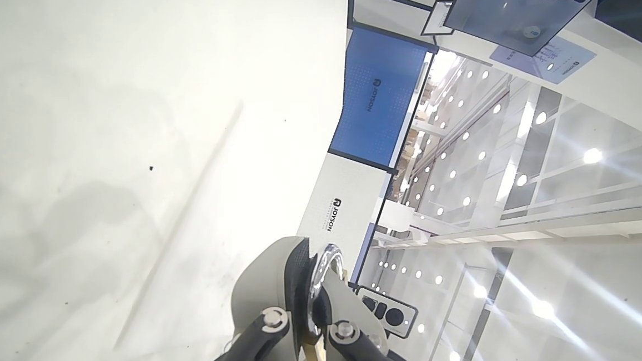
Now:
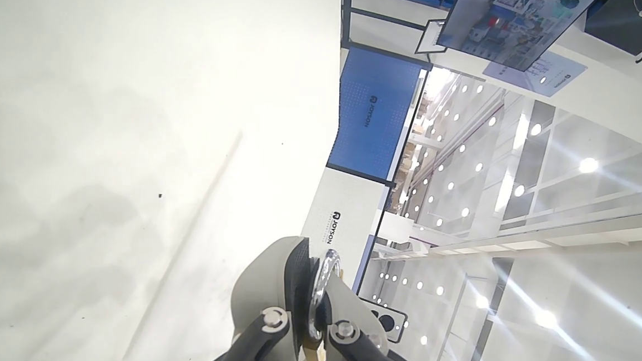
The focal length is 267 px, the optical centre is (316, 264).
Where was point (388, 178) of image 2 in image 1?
[390, 165]
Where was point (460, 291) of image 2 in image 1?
[458, 280]
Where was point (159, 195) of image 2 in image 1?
[150, 168]
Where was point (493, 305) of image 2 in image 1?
[492, 294]
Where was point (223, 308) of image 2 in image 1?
[222, 294]
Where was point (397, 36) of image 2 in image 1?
[403, 16]
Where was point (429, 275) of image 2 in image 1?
[428, 264]
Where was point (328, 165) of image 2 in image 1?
[330, 150]
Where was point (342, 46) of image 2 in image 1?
[348, 25]
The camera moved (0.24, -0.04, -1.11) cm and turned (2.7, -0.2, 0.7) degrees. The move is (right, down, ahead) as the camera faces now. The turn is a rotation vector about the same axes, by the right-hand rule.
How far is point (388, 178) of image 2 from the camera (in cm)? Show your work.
In image 1: (390, 165)
Lens distortion: small
Corrected for the turn = (390, 165) rotated by (-2.7, 0.2, -0.7) degrees = (389, 178)
Disparity in x = 389 - 388 = 1 px, too small to triangulate
Estimated depth: about 297.2 cm
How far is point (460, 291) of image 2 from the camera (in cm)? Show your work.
In image 1: (458, 280)
Lens distortion: small
Corrected for the turn = (458, 280) rotated by (-2.7, 0.2, -0.7) degrees = (460, 291)
Disparity in x = 460 - 460 = 0 px, too small to triangulate
Estimated depth: about 692.1 cm
